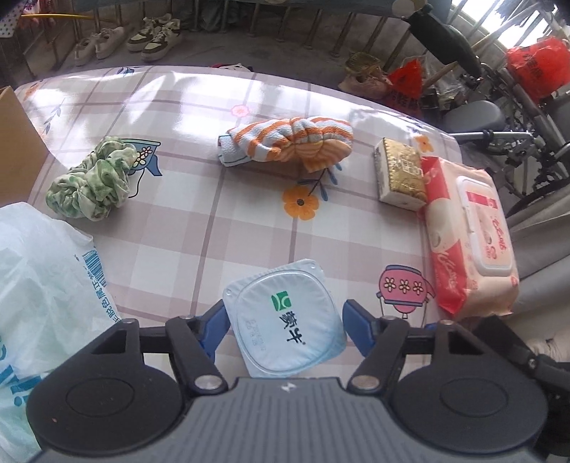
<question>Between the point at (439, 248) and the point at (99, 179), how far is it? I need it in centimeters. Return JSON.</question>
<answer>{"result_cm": 32.0}</answer>
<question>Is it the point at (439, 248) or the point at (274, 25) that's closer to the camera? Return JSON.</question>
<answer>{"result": "point at (439, 248)"}</answer>
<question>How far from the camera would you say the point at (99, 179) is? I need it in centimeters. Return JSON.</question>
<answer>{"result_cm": 16.6}</answer>
